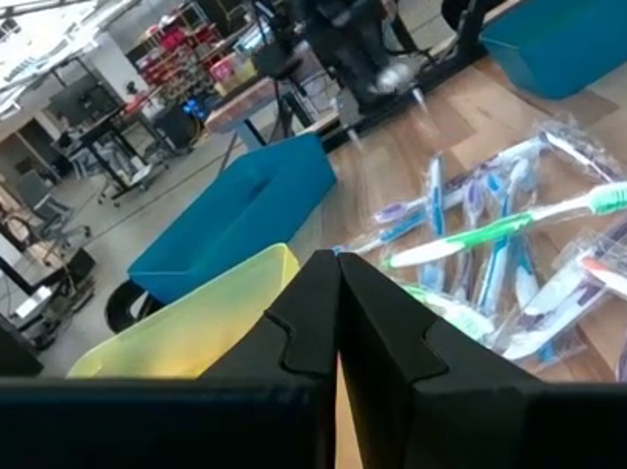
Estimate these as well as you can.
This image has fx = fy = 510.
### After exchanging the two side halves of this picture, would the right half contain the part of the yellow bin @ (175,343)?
yes

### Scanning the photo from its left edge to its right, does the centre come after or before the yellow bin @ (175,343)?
after

